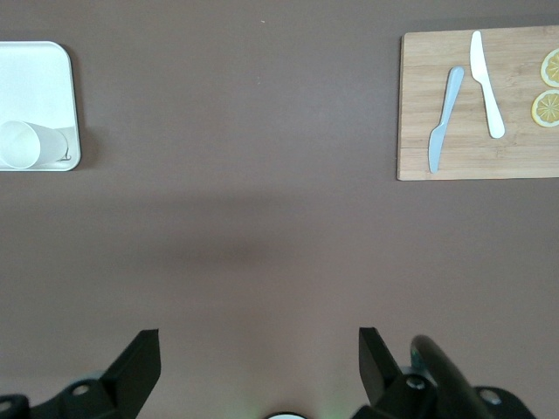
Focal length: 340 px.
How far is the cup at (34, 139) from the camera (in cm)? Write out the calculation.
Real span ~ 6.7 cm
Endpoints: (34, 124), (34, 166)
Span in pixels = 166 - 124 = 42 px
Depth = focal length * real span / span in pixels = 340 * 6.7 / 42 = 54.2 cm
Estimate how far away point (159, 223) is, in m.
0.632
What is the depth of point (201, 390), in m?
0.699
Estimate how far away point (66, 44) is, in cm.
57.7
